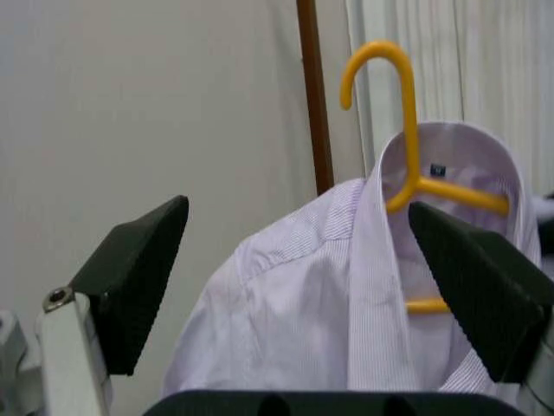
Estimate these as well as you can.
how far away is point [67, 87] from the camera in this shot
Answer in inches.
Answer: That's 15.9 in.
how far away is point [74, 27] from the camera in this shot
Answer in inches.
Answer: That's 15.8 in.
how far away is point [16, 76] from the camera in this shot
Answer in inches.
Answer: That's 14.2 in.
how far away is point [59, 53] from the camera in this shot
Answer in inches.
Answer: That's 15.3 in.
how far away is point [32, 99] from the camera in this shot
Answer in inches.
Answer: That's 14.8 in.
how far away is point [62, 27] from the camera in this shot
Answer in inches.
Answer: That's 15.3 in.
